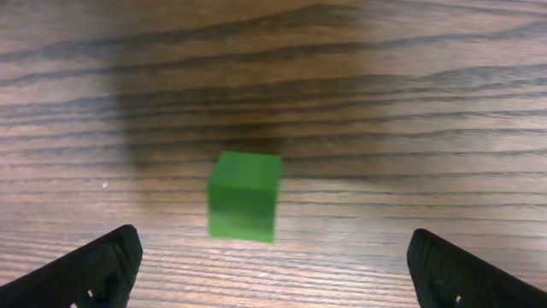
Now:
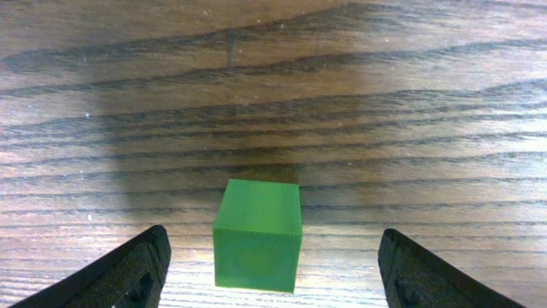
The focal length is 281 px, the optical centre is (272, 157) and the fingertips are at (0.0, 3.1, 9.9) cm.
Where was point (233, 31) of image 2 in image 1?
[225, 26]
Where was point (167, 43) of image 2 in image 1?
[172, 36]
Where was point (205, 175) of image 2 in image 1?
[203, 148]
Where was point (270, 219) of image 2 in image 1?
[253, 180]
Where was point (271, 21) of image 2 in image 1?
[256, 18]
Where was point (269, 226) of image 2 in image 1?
[252, 185]
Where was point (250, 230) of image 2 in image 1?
[236, 187]
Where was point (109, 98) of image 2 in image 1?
[125, 81]
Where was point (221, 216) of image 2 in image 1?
[214, 176]
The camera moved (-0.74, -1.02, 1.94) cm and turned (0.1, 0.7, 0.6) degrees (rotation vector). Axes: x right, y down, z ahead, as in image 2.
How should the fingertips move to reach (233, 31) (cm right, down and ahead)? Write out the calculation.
In image 1: (225, 26)
Lens distortion: small
Without the rotation = (225, 26) rotated by (-0.1, -0.7, -0.6) degrees = (220, 27)
Parallax in x = 220 - 233 = -13 px
Pixels from centre = 220 - 272 = -52 px
Depth = (focal length * move right - pixels from centre * move ahead) / parallax = (281 * (-0.74) - (-52) * 1.94) / (-13) = (-207.94 - (-100.88)) / (-13) = -107.06 / (-13) = 8.2 cm
Right of the camera = (x - centre x) * depth / focal length = (233 - 272) * 8.2 / 281 = -1.1 cm
Down from the camera = (y - centre y) * depth / focal length = (31 - 157) * 8.2 / 281 = -3.7 cm
Offset = (right, down, depth) - fingertips = (-1.1, -3.7, 8.2) - (0.0, 3.1, 9.9) = (-1.1, -6.8, -1.7) cm
Between the fingers? no
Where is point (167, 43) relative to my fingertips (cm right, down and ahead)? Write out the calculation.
In image 1: (172, 36)
Lens distortion: small
Without the rotation = (172, 36) rotated by (-0.1, -0.7, -0.6) degrees = (167, 37)
Parallax in y = 37 - 43 = -6 px, too small to triangulate
Depth by eye ~ 8.3 cm
Right of the camera = (x - centre x) * depth / focal length = (167 - 272) * 8.3 / 281 = -3.1 cm
Down from the camera = (y - centre y) * depth / focal length = (43 - 157) * 8.3 / 281 = -3.4 cm
Offset = (right, down, depth) - fingertips = (-3.1, -3.4, 8.3) - (0.0, 3.1, 9.9) = (-3.1, -6.5, -1.6) cm
Between the fingers? no
